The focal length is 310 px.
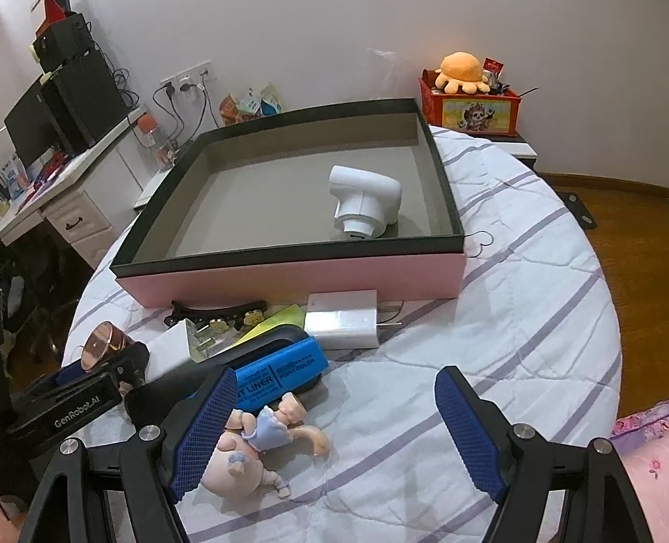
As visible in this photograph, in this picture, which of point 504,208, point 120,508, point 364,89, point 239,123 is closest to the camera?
point 120,508

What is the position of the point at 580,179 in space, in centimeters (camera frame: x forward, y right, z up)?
(121.9, 131.5, 52.0)

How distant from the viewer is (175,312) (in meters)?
0.24

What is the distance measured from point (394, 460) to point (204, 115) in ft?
4.45

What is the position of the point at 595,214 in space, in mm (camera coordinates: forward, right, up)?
(1113, 1290, 309)

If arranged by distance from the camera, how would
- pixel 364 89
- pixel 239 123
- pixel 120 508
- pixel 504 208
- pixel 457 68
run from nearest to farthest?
pixel 120 508 → pixel 504 208 → pixel 239 123 → pixel 457 68 → pixel 364 89

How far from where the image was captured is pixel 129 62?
86.8 centimetres

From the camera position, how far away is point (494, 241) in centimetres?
23.1

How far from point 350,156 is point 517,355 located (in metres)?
0.28

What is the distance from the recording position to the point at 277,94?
1063 millimetres

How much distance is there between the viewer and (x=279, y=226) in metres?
0.29

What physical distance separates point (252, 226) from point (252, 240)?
0.02m

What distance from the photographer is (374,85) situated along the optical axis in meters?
0.99

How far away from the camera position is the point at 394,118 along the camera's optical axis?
1.084 ft

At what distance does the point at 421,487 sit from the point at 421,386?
2.43 inches

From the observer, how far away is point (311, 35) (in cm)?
87.8

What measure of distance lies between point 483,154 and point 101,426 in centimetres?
47.7

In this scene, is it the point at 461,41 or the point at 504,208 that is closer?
the point at 504,208

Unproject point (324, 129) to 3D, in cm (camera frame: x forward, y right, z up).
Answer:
(35.1, -1.2, 17.4)

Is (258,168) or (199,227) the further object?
(258,168)

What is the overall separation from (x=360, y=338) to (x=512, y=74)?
51.26 inches

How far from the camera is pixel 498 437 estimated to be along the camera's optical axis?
0.07 metres

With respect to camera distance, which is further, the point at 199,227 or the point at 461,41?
the point at 461,41
